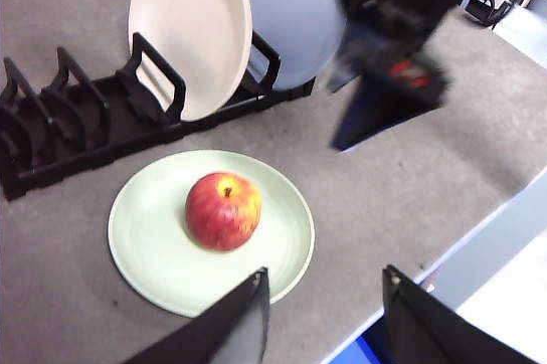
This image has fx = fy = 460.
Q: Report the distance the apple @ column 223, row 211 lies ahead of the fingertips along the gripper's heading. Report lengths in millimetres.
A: Approx. 271 mm.
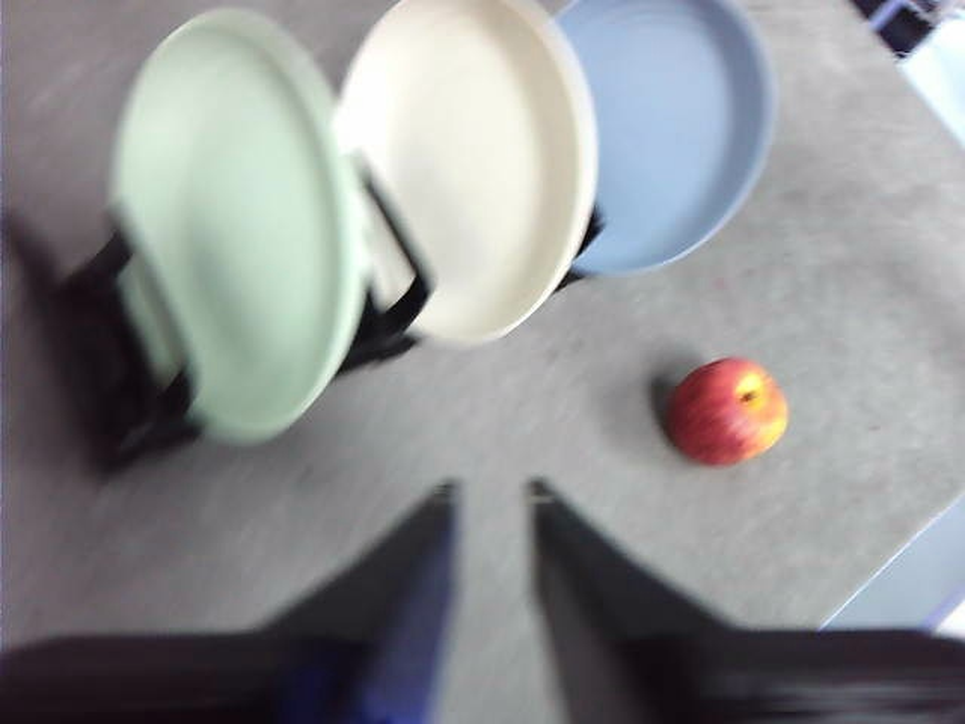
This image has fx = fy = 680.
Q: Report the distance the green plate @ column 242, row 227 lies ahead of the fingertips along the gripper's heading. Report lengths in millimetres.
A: Approx. 235 mm.
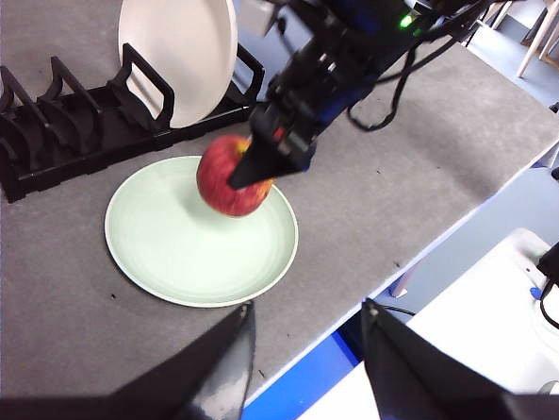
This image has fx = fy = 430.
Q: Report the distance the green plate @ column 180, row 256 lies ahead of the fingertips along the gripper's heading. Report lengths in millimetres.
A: Approx. 294 mm.
